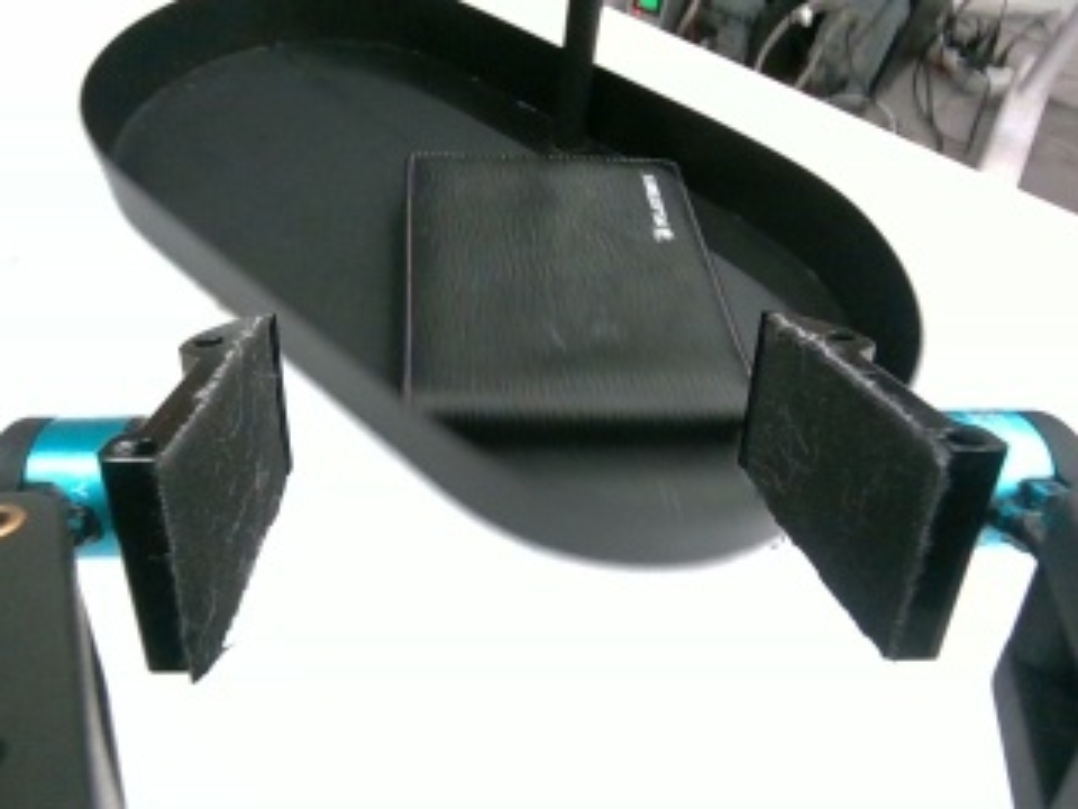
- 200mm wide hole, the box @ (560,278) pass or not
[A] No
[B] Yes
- B
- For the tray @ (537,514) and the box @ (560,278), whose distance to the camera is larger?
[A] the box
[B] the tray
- A
